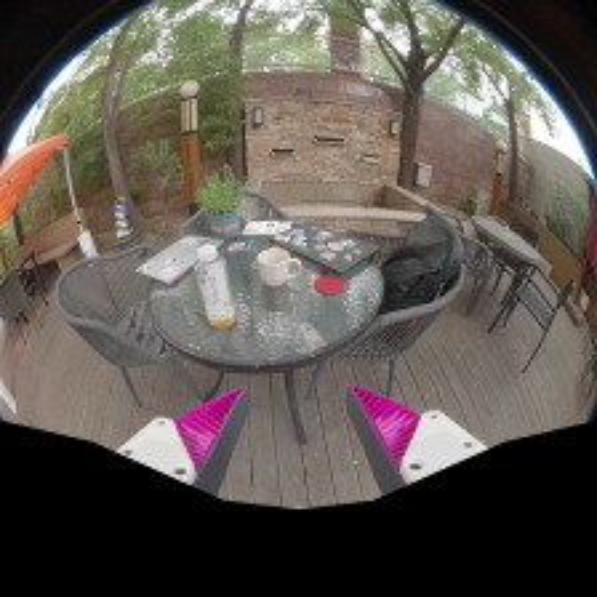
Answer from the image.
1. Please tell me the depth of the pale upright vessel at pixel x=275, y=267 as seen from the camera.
0.627 m.
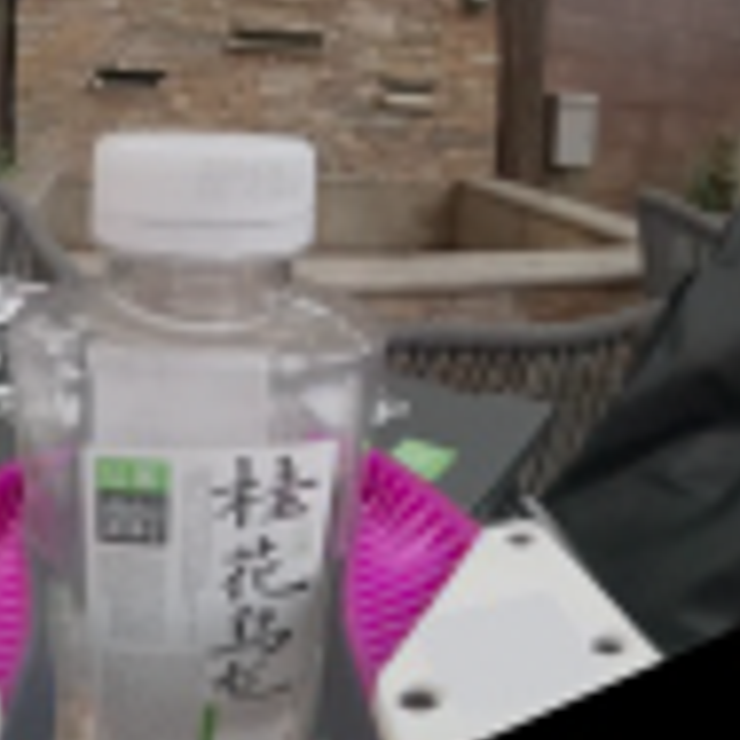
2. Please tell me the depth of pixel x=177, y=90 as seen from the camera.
2.969 m.
